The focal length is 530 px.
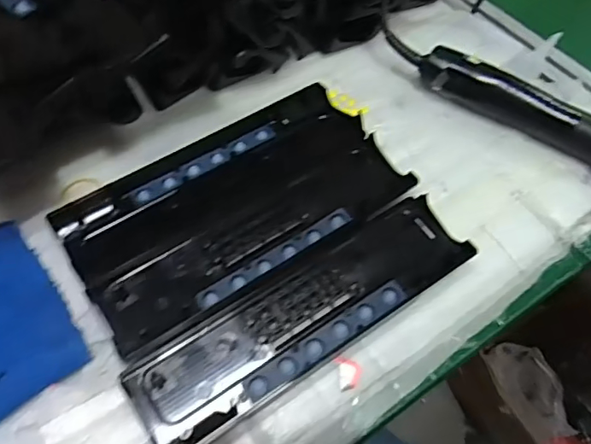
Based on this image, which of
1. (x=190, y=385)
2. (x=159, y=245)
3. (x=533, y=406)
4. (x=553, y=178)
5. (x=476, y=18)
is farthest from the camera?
(x=533, y=406)

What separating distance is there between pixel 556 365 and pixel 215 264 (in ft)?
2.88

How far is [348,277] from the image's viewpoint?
1.225 feet

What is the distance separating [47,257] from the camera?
0.38m

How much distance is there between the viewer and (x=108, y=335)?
346 mm

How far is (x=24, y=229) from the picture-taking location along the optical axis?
387mm

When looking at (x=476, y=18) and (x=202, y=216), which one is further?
(x=476, y=18)

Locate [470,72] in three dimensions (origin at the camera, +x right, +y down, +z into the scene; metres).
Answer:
(0.149, -0.128, 0.451)

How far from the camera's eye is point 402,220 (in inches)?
15.61

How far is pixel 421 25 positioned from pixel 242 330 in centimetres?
36.4

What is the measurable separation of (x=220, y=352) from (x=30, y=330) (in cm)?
12.8

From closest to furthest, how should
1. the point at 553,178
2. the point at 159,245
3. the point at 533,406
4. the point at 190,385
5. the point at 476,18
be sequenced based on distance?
the point at 190,385
the point at 159,245
the point at 553,178
the point at 476,18
the point at 533,406

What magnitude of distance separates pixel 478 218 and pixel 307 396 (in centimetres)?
19.4

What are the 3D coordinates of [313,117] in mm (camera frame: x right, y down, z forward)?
(15, -89, 449)

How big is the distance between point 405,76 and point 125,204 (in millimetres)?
277

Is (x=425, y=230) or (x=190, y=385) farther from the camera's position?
(x=425, y=230)

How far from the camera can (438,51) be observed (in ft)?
1.52

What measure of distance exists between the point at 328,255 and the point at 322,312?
4.5cm

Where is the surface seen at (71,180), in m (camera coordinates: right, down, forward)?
(-0.176, -0.033, 0.415)

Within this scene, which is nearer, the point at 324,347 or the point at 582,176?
the point at 324,347

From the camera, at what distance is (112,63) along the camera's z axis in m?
0.36

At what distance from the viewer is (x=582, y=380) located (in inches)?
38.47

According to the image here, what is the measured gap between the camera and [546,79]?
0.50 metres
